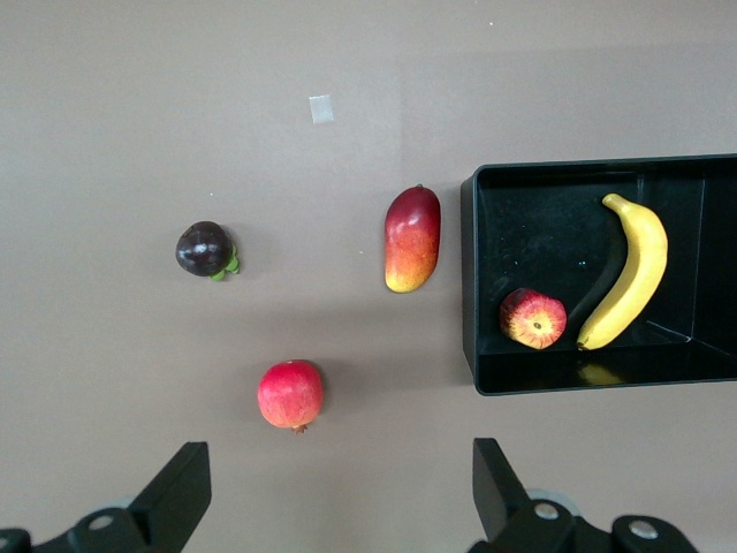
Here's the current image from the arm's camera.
Operator: distance the banana located at (632, 273) and the box located at (471, 289)
[centimeters]
Robot: 21.4
Operator: How far should the jaws open to grab the apple located at (532, 319) in centimeters?
Robot: 7.3
Operator: Report the depth value at the apple located at (532, 319). [centimeters]
Robot: 50.1
Operator: How far does the camera sit from the box located at (471, 289) in centimeters?
Robot: 47.6
